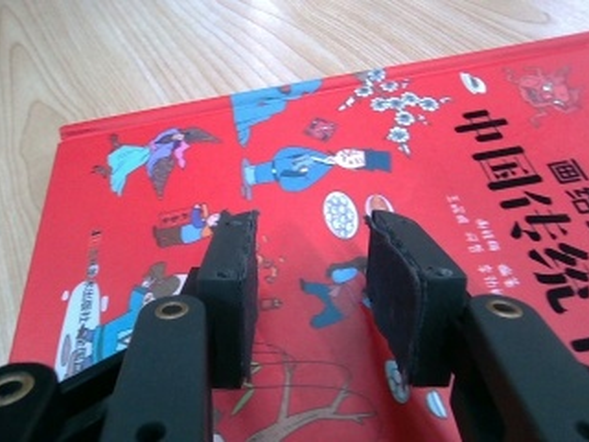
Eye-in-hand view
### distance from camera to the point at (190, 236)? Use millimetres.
I'd estimate 125 mm.

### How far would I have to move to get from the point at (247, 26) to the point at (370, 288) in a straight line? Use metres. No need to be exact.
Straight line: 0.16 m.

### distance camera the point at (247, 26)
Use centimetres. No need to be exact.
About 20 cm.

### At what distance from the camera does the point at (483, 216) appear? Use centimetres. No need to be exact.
It's 12 cm away.

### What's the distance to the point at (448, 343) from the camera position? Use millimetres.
71 mm, roughly.

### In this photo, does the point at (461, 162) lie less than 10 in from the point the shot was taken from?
yes

